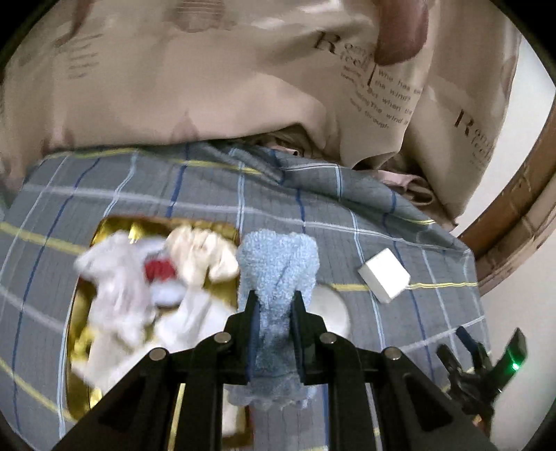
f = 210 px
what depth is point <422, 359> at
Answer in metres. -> 0.244 m
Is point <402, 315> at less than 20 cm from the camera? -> No
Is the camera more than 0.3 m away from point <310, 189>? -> Yes
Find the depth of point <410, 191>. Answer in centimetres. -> 43.1 cm
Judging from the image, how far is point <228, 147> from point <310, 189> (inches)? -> 6.5 in
